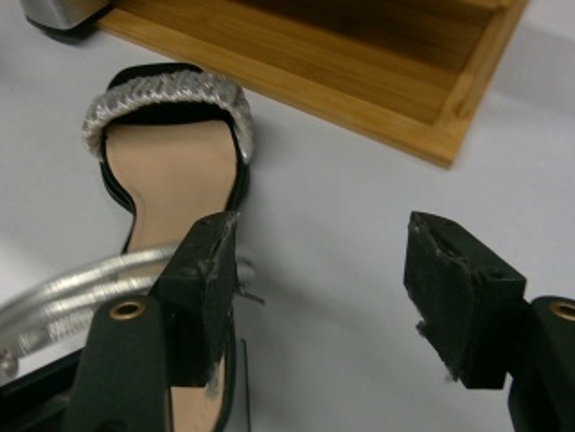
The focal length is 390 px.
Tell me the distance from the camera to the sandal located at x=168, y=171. 0.220 metres or so.
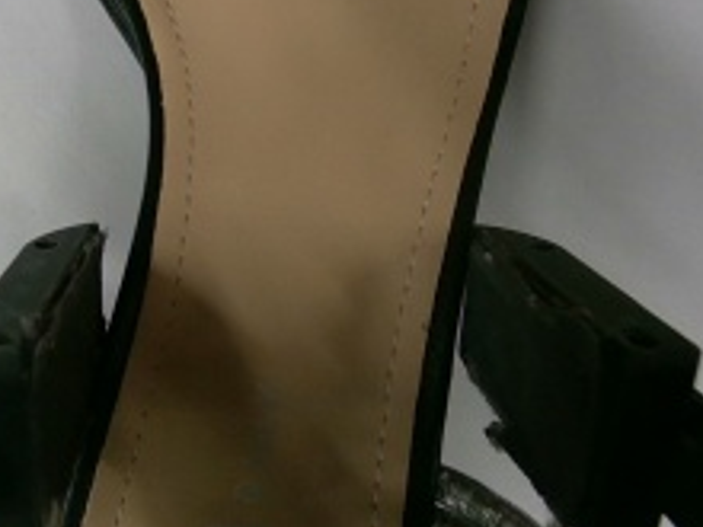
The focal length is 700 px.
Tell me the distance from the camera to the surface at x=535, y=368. 0.084 metres or so.
